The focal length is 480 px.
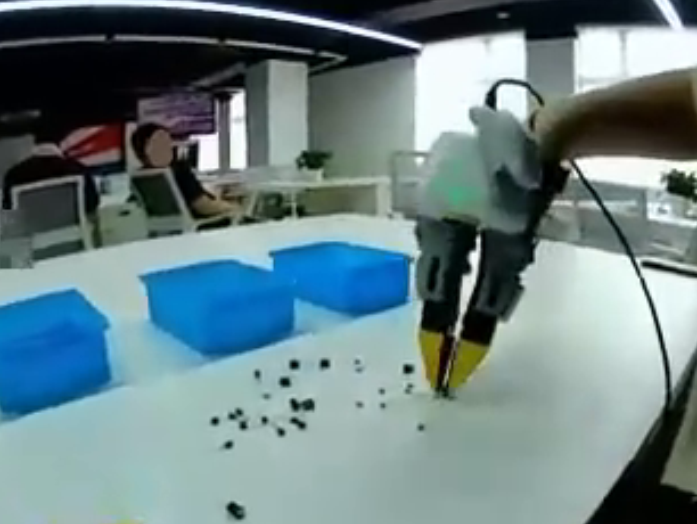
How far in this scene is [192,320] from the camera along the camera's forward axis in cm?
43.6

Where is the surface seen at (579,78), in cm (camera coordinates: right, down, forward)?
(221.0, -183.0, 404.2)

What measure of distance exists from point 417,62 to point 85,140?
3.703m

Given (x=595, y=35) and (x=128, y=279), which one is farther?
(x=595, y=35)

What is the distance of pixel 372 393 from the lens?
1.161 feet

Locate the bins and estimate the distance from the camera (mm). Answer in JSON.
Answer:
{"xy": [222, 306], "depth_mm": 433}

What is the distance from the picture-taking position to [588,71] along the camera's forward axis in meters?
4.005

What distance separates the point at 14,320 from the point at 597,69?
4880 mm

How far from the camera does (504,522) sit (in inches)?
8.13

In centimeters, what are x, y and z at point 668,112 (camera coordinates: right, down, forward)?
(22.6, -11.3, 27.6)

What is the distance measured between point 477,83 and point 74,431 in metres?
5.064

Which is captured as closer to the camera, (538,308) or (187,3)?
(538,308)

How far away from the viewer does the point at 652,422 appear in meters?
0.287

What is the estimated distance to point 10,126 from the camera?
4.038m

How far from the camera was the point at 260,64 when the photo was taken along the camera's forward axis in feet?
16.053

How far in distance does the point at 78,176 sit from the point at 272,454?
2677 mm

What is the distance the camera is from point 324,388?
1.196ft

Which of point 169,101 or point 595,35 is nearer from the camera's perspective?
point 169,101
